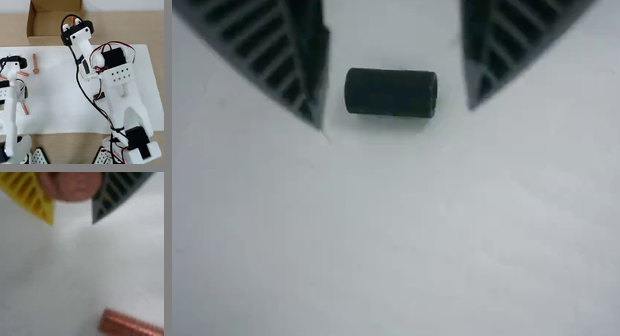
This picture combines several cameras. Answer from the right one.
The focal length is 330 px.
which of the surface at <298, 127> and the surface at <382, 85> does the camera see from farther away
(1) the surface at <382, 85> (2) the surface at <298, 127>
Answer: (2) the surface at <298, 127>
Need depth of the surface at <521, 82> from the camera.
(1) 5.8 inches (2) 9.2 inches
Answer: (2) 9.2 inches
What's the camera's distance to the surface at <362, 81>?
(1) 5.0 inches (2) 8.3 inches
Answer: (2) 8.3 inches
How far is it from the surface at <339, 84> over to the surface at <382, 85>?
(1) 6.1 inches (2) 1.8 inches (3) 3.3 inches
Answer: (2) 1.8 inches
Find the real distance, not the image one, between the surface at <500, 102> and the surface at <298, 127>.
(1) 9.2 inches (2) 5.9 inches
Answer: (2) 5.9 inches
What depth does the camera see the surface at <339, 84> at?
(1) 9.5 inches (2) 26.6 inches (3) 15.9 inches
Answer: (1) 9.5 inches
